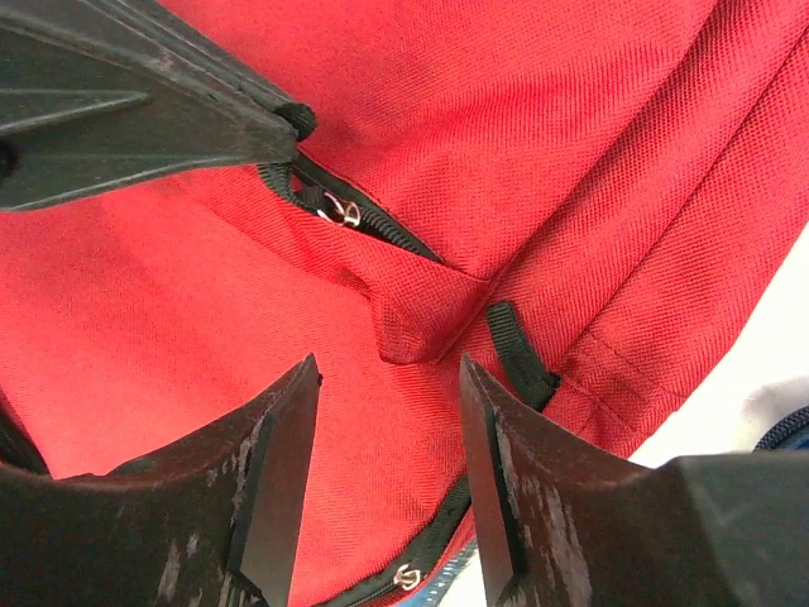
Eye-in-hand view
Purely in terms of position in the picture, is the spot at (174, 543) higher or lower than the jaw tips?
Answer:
lower
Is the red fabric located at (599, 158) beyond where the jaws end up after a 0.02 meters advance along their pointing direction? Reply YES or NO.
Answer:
YES
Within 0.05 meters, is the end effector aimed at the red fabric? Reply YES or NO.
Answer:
NO
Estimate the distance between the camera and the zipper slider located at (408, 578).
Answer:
0.180 meters
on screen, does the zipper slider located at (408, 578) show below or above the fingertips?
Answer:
below
